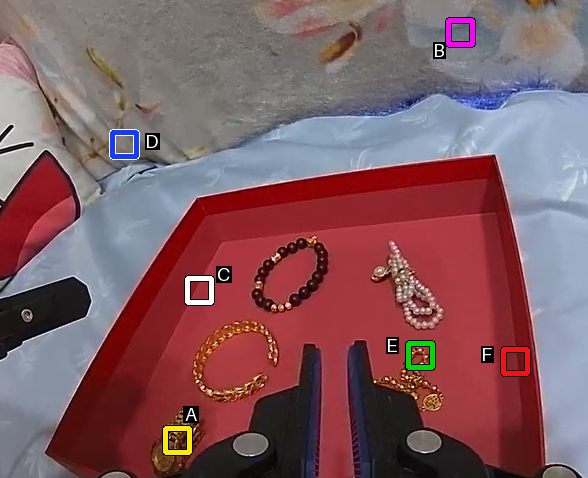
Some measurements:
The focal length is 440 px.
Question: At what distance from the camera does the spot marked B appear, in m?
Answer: 0.351 metres

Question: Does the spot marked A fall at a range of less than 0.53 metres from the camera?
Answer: yes

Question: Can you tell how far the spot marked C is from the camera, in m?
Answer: 0.345 metres

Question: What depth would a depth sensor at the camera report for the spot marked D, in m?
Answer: 0.580 metres

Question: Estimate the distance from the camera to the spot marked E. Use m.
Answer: 0.232 metres

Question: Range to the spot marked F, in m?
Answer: 0.204 metres

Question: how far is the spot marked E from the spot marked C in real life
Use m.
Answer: 0.187 metres

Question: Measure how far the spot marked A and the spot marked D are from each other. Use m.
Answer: 0.469 metres

